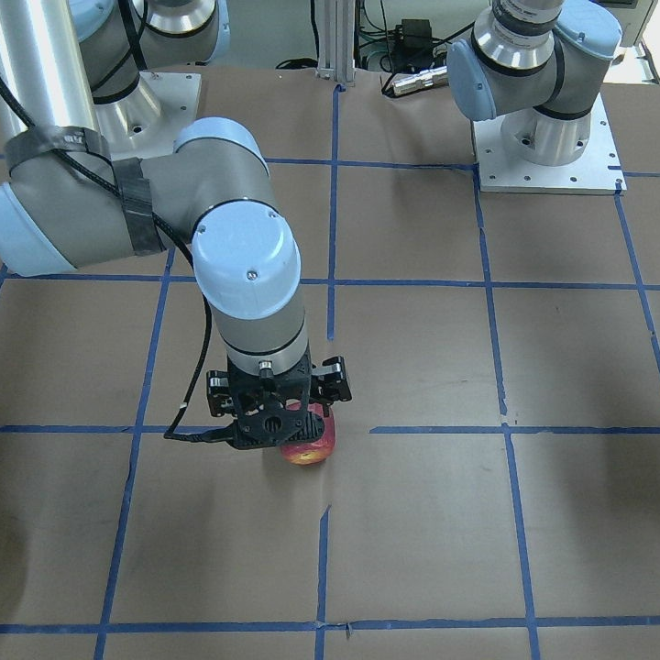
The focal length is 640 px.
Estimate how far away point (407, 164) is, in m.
1.099
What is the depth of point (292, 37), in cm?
229.7
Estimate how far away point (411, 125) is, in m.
1.140
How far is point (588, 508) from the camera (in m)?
0.820
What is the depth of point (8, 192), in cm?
49.6
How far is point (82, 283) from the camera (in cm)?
94.8
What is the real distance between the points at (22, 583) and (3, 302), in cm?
40.8
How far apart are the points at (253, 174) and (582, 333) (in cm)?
59.7
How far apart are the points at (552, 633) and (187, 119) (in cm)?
97.3
